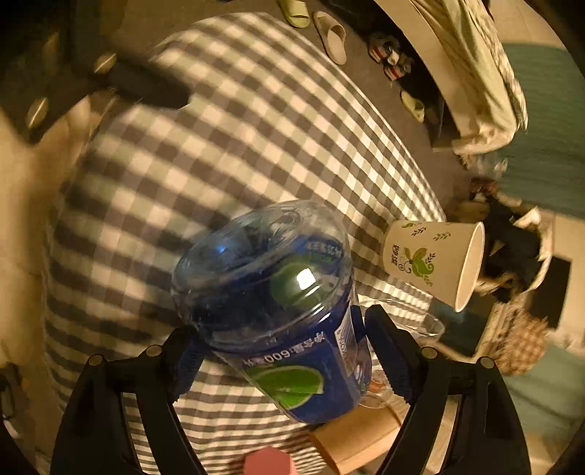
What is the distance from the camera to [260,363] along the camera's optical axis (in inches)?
2.96

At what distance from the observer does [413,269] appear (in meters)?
0.149

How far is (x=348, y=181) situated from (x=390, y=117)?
103.3 cm

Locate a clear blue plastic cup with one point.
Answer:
(278, 303)

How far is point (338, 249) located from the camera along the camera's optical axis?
0.083m

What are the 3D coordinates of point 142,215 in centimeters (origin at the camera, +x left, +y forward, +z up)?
(6.7, 8.4, 1.3)

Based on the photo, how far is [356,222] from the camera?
0.156m

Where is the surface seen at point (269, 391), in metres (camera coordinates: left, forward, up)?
(0.010, 0.086, -0.065)

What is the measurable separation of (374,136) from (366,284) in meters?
0.119

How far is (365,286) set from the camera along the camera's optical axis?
17.8 cm

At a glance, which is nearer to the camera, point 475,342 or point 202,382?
point 202,382

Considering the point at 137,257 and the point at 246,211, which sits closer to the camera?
the point at 137,257

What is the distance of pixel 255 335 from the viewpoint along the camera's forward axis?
0.070 m

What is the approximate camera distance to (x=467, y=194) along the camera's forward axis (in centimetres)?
173.7

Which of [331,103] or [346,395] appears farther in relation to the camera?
[331,103]

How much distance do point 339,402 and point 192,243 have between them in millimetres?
106

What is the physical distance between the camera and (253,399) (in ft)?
0.454
